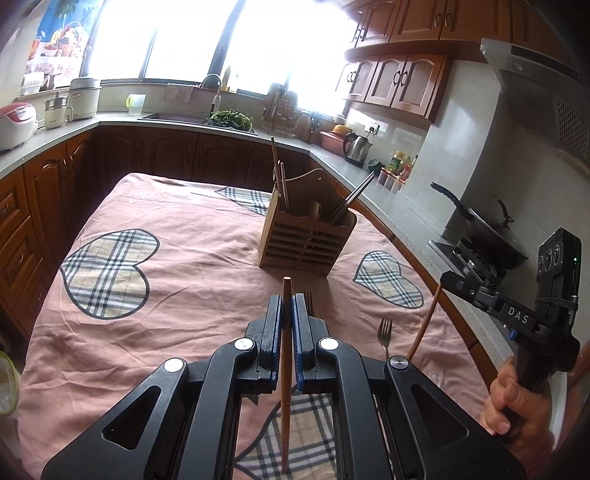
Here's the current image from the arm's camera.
What is the true 3D distance from the surface at 224,130 to the surface at 426,169 in metres?
1.13 m
Can you tell how far the surface at 211,123 is from the camera in metres?
1.33 m
I'd like the distance from the camera to the surface at 224,130. [metres]
1.21 m
Looking at this photo, what's the depth of the surface at 129,170 in metres?
1.16 m
i need the depth for the surface at 426,169
[metres]
0.90 m
